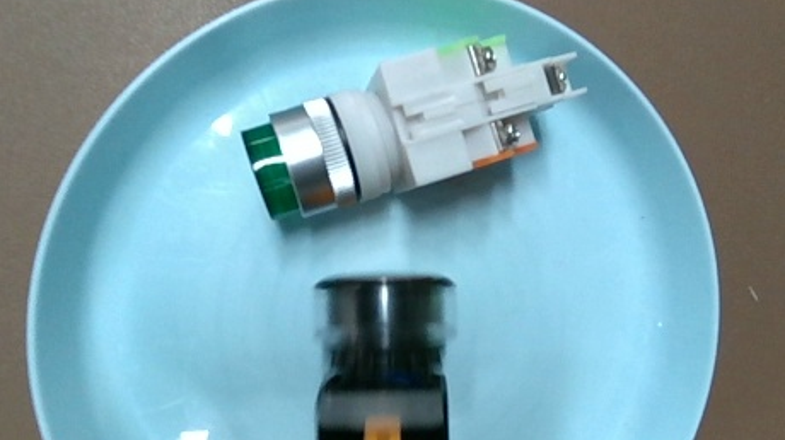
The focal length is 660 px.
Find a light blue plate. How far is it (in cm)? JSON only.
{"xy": [174, 352], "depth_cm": 17.5}
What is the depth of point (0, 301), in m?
0.168
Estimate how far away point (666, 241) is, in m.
0.198
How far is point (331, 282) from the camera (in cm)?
16.0
